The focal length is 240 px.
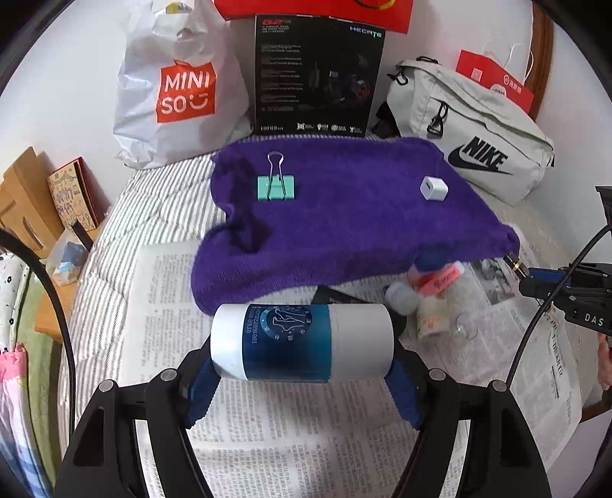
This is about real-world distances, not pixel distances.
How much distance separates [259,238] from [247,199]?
5.3 cm

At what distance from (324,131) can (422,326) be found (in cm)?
37.4

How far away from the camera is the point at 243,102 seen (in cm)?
30.9

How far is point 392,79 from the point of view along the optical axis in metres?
0.335

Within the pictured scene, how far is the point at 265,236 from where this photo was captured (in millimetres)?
226

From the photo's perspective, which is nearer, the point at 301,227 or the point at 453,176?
the point at 301,227

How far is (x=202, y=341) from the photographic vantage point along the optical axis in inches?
6.52

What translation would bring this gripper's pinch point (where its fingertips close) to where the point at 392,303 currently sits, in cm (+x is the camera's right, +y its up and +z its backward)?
(7.3, 0.4, -4.9)

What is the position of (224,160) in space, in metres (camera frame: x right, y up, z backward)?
(-0.089, 0.119, -0.237)

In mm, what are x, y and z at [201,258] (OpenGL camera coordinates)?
(-78, 6, -172)

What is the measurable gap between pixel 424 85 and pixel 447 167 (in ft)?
0.514

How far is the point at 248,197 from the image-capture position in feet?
0.808

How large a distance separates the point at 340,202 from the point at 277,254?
0.416 feet

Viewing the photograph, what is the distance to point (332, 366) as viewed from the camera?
0.280ft

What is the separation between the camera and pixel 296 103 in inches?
13.08

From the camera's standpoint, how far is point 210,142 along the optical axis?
12.38 inches

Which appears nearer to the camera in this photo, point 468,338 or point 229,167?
point 468,338

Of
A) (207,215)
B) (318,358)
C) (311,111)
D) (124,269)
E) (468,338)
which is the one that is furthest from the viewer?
(311,111)

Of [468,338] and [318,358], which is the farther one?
[468,338]

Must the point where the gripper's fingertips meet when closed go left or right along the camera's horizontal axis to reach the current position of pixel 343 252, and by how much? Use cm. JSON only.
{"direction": "right", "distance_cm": 3.2}

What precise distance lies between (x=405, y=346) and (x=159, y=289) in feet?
0.721

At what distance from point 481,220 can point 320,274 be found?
0.250 meters

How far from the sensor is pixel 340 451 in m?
0.122

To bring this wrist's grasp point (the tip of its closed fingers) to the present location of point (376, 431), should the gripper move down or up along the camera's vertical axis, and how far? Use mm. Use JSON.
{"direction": "down", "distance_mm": 82}

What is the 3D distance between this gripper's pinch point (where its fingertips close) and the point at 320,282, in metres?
0.071

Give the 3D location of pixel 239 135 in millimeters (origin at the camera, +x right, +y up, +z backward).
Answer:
(-109, 225, -352)

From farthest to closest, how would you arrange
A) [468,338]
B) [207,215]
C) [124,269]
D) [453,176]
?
[453,176] → [207,215] → [124,269] → [468,338]
